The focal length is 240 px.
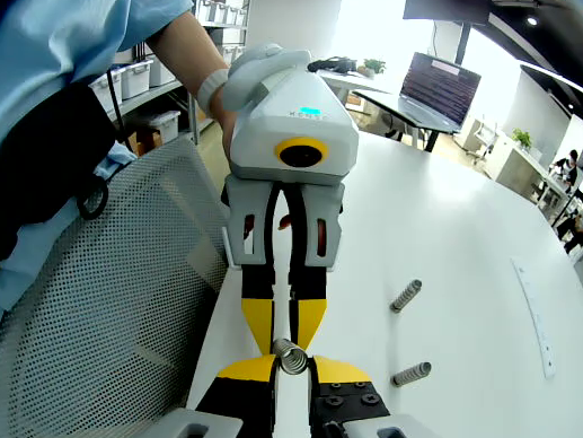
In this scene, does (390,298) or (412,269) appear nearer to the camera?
(390,298)

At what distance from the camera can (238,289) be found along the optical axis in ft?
0.862

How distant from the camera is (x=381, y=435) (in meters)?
0.042

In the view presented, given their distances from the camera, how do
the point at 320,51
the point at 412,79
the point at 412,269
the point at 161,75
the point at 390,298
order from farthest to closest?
the point at 320,51, the point at 161,75, the point at 412,79, the point at 412,269, the point at 390,298

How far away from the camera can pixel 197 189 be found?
11.08 inches

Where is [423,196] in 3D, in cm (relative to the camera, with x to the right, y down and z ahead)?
(29.3, -5.5, 47.5)

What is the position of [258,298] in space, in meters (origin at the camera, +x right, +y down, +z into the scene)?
(-0.022, 0.052, 0.151)

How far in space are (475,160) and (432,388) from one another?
4.349m

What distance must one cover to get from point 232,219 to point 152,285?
0.138 m

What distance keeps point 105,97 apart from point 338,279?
1382 mm

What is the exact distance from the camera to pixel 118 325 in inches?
6.46

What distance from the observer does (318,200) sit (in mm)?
167

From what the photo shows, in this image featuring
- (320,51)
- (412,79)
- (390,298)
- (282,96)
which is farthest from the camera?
(320,51)

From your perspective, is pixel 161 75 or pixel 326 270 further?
pixel 161 75

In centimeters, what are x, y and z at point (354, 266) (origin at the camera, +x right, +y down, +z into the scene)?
(8.5, 6.3, 30.8)

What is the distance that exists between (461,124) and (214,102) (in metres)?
0.828

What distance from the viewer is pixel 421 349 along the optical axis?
0.225 m

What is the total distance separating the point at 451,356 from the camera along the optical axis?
216 millimetres

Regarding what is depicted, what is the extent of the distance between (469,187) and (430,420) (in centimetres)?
65.6

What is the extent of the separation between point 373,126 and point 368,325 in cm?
308.8

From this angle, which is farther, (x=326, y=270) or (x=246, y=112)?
(x=326, y=270)

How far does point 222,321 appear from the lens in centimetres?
23.0

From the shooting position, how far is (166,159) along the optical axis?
9.35 inches
